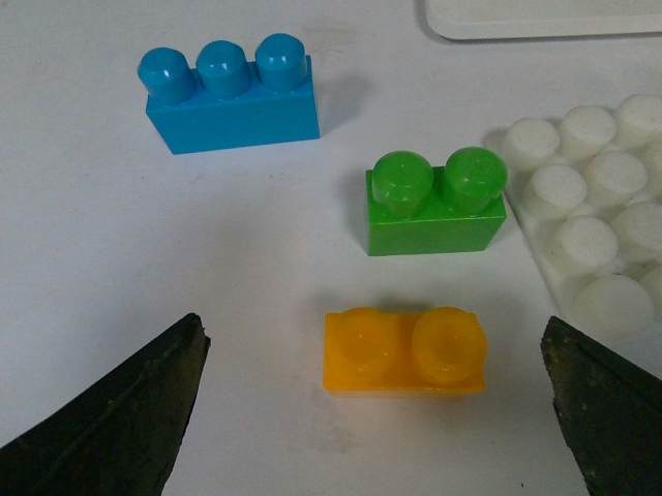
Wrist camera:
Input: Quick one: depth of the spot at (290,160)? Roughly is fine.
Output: ~26 cm.
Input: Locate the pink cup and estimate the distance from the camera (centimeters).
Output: Not in this picture.
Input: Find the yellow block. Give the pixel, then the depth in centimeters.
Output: (405,351), 16 cm
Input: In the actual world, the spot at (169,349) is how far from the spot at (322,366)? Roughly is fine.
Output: ~13 cm.
